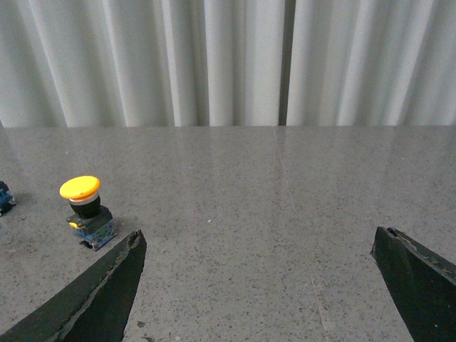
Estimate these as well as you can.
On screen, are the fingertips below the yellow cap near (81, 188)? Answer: Yes.
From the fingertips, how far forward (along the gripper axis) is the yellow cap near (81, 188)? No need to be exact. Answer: 0.16 m.
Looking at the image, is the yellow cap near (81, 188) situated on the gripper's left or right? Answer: Left.
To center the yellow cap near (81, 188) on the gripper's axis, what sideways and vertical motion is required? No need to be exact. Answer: Left by 0.16 m, then down by 0.09 m.
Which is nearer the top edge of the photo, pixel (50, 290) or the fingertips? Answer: The fingertips.
